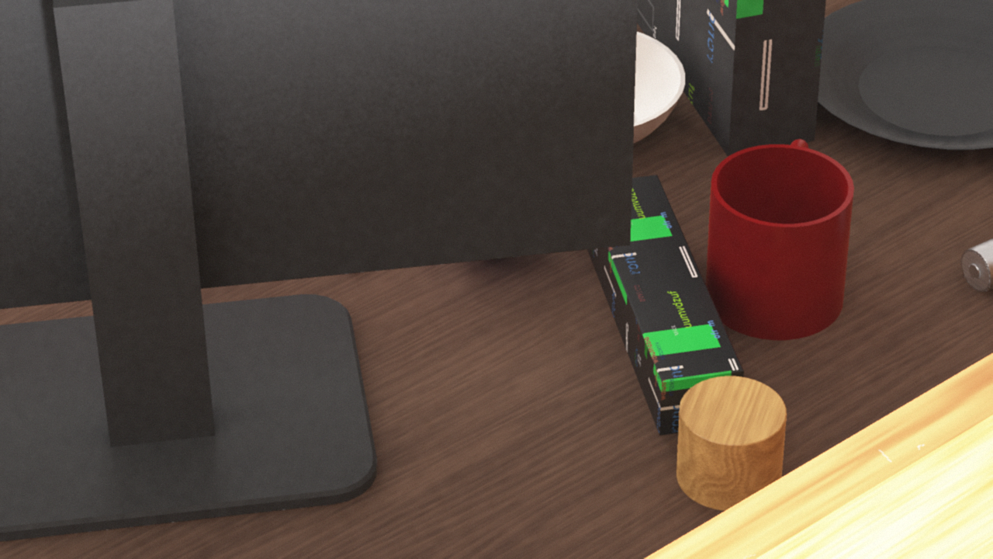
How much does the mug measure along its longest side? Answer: Around 0.11m
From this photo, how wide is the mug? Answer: Around 0.08m
